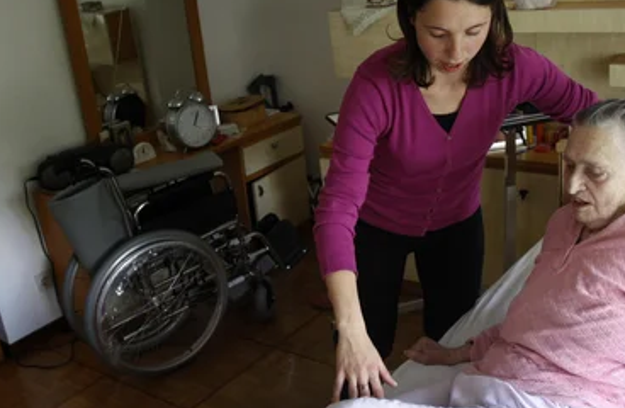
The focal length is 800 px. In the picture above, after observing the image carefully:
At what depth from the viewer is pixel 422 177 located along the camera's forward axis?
167 cm

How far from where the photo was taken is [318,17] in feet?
12.4

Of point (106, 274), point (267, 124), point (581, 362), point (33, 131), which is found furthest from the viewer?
point (267, 124)

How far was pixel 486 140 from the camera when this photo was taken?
1.68 meters

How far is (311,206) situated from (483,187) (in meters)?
1.35

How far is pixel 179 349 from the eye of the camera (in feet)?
9.78

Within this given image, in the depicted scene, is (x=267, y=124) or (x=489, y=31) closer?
(x=489, y=31)

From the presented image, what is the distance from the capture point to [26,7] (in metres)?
3.01

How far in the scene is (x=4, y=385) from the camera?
292 cm

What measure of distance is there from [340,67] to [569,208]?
5.86 ft

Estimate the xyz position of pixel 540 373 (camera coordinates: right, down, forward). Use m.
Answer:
(0.39, 0.29, 1.31)

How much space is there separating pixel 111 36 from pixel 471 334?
2.07 metres

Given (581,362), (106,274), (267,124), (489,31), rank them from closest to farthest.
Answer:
(581,362)
(489,31)
(106,274)
(267,124)

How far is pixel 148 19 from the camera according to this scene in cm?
341

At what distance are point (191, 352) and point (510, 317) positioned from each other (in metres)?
1.61

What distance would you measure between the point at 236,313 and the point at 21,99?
111 cm

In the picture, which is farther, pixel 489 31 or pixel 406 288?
pixel 406 288

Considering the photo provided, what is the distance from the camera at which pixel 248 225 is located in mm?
3707

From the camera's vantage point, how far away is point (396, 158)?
1.64 meters

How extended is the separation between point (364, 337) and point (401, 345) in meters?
1.55

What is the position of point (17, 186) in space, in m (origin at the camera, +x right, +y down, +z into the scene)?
(-1.07, -0.06, 3.04)

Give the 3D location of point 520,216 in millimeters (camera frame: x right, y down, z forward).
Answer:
(723, 43, 2739)

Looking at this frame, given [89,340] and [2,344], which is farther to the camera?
[2,344]
